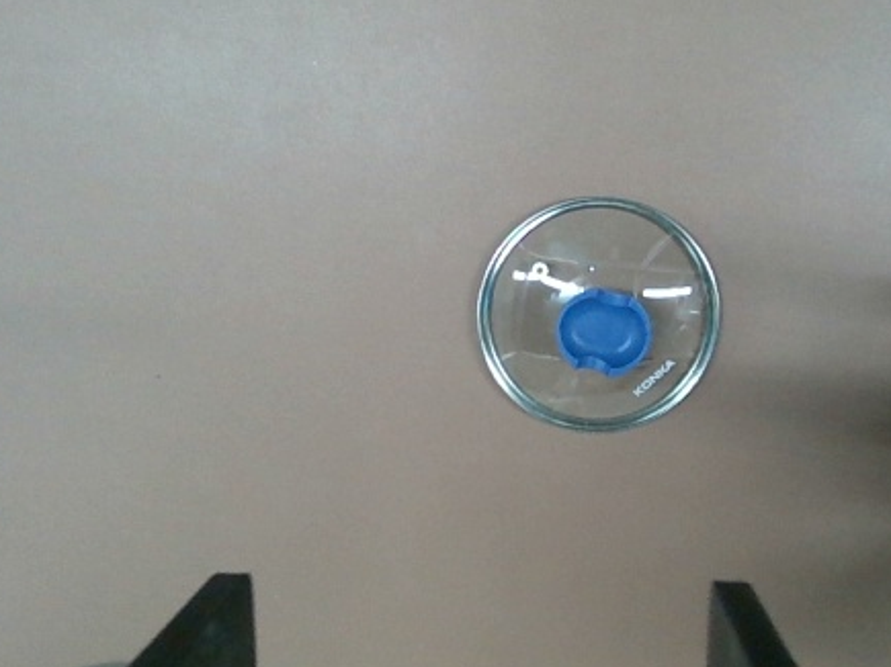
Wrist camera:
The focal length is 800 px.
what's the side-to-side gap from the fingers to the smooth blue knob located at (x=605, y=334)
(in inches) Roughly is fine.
right: 2 inches
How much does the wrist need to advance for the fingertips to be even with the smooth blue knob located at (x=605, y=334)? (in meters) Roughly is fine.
about 0.36 meters
